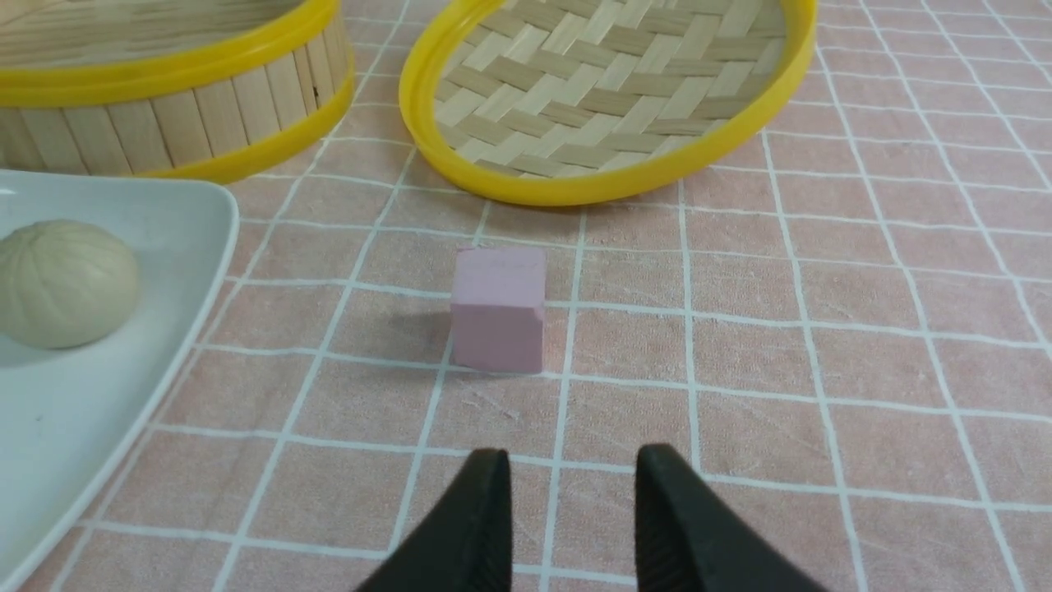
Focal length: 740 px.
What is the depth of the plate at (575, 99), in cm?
38.7
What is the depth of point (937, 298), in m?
0.323
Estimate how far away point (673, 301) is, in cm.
32.1
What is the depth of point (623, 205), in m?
0.372
